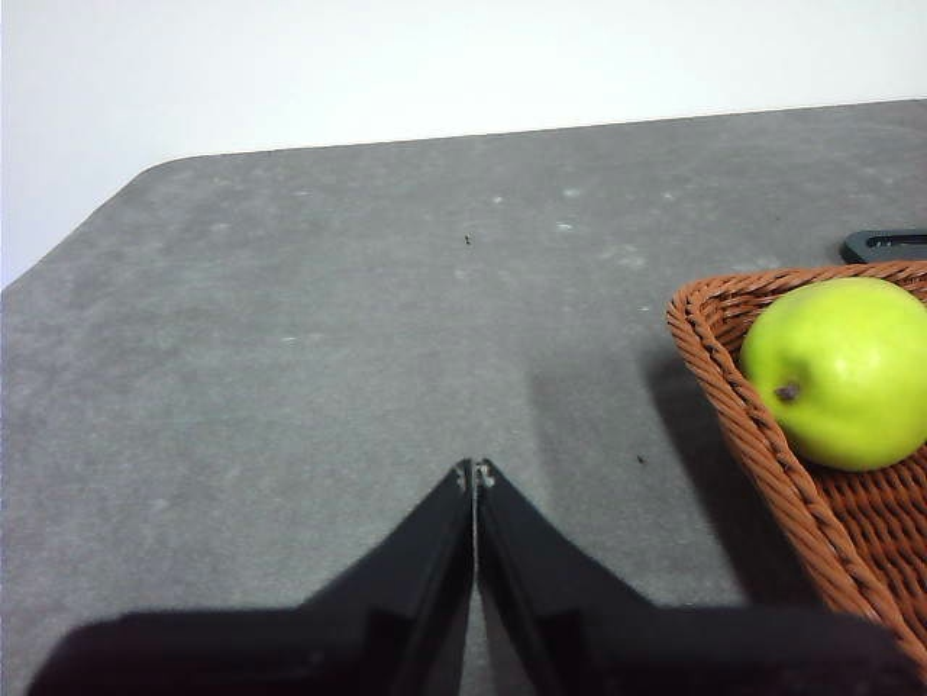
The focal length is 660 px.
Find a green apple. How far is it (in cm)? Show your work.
Pixel: (842, 370)
Edges: (832, 280), (832, 467)
Size in pixels = 467 - 280 = 187 px
Physical size ≈ 7.0 cm
Distance = focal length × physical size / size in pixels = 660 × 7.0 / 187 = 24.7 cm
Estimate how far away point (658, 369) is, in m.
0.35
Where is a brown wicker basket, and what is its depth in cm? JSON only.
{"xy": [752, 435], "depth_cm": 21.2}
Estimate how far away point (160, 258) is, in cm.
50.9
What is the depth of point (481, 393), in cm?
34.5
